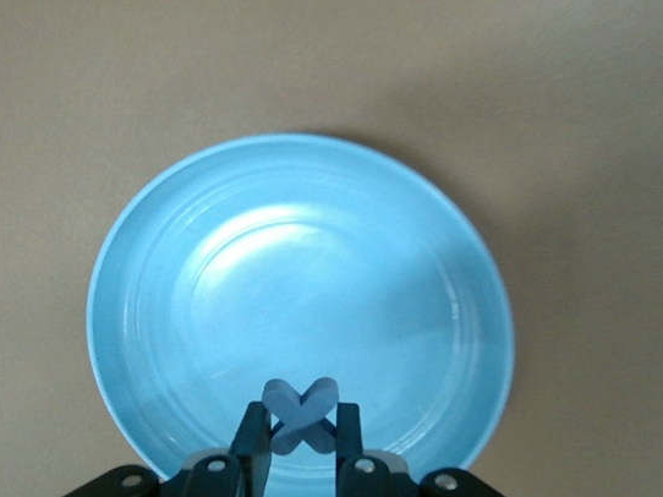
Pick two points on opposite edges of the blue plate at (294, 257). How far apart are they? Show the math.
True size ≈ 19.1 cm
Opposite edges: (88, 304), (508, 306)
Apparent size = sqrt((508 - 88)^2 + (306 - 304)^2) = 420 px
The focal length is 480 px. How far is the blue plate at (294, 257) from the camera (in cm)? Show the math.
Depth = focal length * true size / apparent size = 480 * 19.1 / 420 = 21.8 cm
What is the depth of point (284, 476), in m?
0.26
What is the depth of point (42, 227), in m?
0.24
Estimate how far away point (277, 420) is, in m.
0.16
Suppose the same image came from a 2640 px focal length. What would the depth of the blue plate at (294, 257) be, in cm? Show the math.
Depth = focal length * true size / apparent size = 2640 * 19.1 / 420 = 120.1 cm
